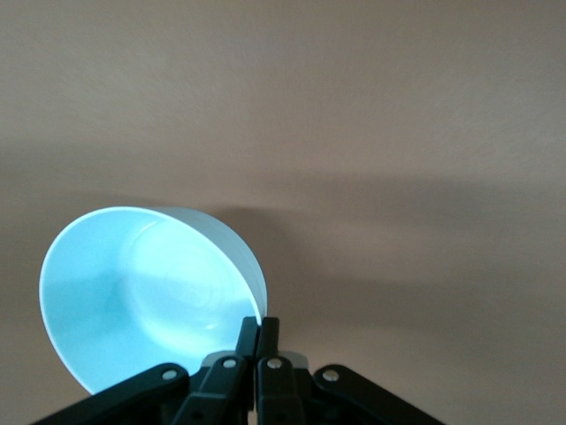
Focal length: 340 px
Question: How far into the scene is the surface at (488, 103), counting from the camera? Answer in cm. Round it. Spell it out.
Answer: twenty-two centimetres

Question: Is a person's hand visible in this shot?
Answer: No, there's no hand in view.

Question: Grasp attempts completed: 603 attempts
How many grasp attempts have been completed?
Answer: 603 attempts have been completed.

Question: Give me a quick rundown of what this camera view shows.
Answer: A pale blue, round, open container is tipped on its side at the gripper's jaws, with its inside lit up brightly. Behind it is a plain beige-brown surface with soft shadows across it.

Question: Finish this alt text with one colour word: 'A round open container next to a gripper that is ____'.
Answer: Black

